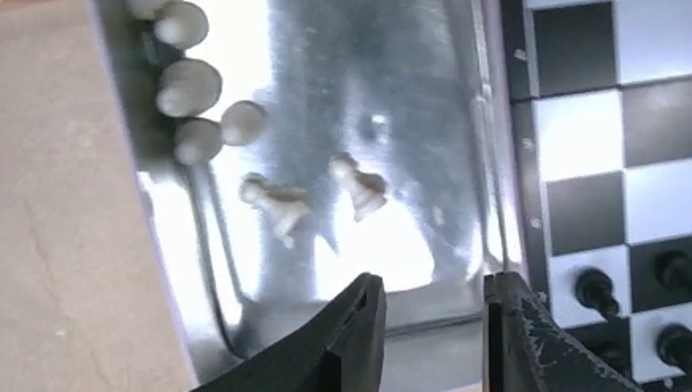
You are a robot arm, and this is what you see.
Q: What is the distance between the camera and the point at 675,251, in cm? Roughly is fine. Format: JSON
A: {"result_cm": 26}
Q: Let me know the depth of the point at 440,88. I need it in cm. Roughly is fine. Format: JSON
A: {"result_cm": 25}
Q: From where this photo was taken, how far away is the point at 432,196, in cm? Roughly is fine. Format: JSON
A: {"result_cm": 27}
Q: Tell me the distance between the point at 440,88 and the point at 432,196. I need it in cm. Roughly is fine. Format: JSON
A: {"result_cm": 4}
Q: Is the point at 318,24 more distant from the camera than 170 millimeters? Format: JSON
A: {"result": true}
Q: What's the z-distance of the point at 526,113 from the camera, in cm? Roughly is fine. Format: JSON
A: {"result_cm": 24}
